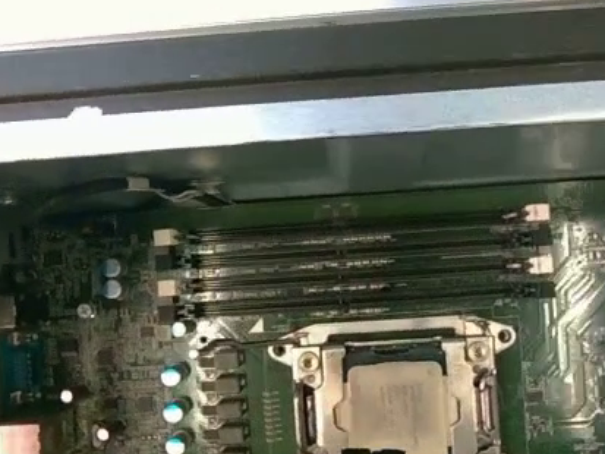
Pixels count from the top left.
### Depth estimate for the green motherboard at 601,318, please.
That's 234 mm.

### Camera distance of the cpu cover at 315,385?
The cpu cover at 315,385 sits about 239 mm away.

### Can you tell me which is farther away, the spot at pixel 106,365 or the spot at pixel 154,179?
The farther one is the spot at pixel 106,365.

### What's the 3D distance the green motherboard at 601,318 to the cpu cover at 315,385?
About 122 mm apart.

